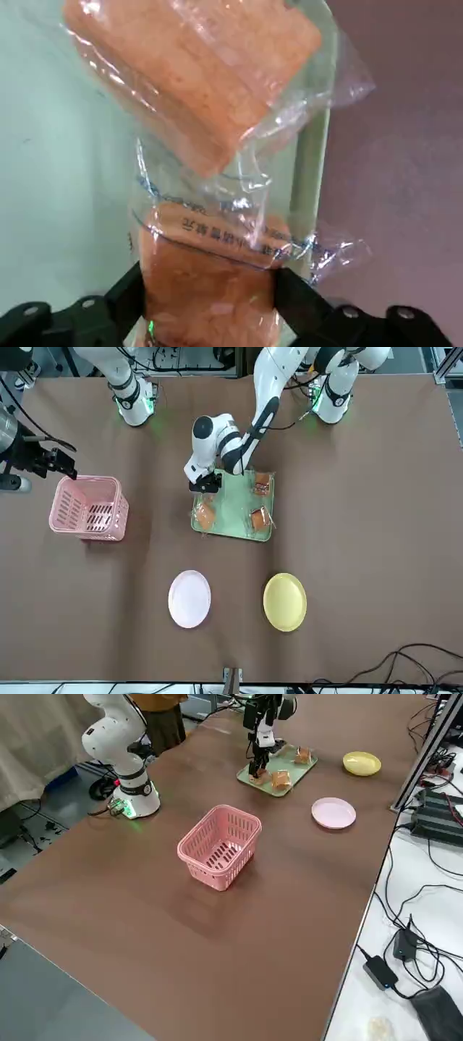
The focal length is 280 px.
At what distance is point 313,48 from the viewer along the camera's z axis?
0.362 ft

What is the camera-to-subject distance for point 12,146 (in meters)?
0.15

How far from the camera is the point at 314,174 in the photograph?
0.16 m

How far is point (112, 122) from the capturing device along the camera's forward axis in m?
0.16

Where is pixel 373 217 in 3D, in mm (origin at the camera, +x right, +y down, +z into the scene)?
(88, 25, 174)

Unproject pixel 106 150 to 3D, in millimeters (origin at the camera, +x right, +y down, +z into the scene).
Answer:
(-71, -15, 158)

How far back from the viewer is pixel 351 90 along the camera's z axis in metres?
0.16

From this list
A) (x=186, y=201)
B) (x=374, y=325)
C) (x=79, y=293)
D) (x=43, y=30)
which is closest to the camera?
(x=374, y=325)

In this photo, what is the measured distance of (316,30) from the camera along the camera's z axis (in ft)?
0.36

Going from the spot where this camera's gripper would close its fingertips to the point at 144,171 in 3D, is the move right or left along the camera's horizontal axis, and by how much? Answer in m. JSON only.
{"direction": "left", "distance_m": 0.042}

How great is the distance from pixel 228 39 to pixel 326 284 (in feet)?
0.51

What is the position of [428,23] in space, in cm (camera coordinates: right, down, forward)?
(11.3, -8.9, 16.1)

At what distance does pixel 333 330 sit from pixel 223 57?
9.9 centimetres

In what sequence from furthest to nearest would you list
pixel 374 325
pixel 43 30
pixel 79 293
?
pixel 79 293 → pixel 43 30 → pixel 374 325

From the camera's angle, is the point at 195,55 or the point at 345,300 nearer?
the point at 195,55

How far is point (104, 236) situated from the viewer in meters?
0.17

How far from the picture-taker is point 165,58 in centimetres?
9.7

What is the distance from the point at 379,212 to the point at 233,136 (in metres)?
0.12

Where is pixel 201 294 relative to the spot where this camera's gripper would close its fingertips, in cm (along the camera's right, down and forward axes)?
(-0.5, -0.2, -3.9)

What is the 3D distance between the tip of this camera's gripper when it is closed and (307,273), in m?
0.06

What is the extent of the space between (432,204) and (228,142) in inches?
5.86

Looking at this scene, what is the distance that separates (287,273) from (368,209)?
0.08m

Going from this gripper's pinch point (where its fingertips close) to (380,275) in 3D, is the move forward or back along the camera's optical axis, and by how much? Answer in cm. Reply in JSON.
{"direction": "forward", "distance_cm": 2.3}

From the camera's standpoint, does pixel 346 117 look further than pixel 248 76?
Yes

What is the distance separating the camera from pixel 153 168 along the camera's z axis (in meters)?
0.16

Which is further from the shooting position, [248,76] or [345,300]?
[345,300]
